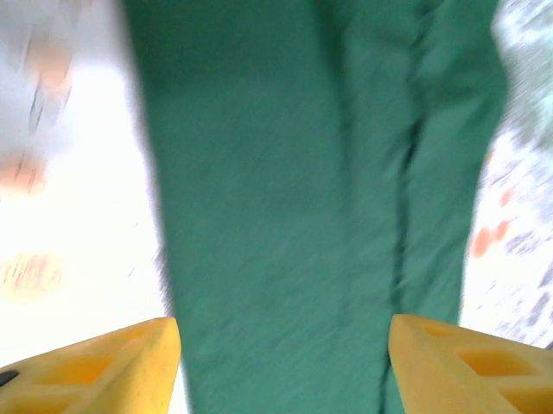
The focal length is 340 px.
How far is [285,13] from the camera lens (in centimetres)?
16.2

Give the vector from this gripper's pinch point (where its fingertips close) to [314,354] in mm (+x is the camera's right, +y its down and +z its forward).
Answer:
(23, 70, 143)

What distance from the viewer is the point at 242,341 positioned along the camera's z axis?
19.8 centimetres

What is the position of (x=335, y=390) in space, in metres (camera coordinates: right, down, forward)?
(0.044, 0.143, 0.262)

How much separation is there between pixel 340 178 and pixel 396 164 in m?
0.053

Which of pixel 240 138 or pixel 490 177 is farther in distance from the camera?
pixel 490 177

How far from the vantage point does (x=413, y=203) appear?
259 mm

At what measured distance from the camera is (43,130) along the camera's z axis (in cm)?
12.3

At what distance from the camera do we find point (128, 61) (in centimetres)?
13.3

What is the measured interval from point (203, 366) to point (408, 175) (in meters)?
0.188

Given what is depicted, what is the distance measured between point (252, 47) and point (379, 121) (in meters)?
0.099

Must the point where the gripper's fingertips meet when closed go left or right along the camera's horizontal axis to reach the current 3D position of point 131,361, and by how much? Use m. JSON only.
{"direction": "left", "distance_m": 0.031}

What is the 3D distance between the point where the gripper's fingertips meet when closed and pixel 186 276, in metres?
0.089

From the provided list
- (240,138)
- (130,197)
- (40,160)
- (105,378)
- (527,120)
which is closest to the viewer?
(105,378)

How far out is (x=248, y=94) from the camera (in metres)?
0.163

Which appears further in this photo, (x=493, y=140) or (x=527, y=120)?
(x=527, y=120)

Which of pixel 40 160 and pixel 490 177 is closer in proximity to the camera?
pixel 40 160

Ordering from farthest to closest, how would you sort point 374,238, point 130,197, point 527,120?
point 527,120 → point 374,238 → point 130,197

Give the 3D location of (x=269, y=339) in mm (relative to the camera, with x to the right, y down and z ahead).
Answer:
(-6, 82, 209)

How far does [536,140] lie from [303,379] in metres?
0.343

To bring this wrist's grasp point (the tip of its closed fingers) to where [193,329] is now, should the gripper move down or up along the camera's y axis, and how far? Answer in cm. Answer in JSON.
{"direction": "down", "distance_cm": 3.1}

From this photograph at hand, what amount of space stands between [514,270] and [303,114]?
377mm

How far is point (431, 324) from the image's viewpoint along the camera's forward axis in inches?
3.23

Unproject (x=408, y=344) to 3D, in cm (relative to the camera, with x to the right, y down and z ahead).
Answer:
(3.1, 3.4, 8.2)

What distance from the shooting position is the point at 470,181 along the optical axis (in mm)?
298

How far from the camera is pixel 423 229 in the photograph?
0.276 metres
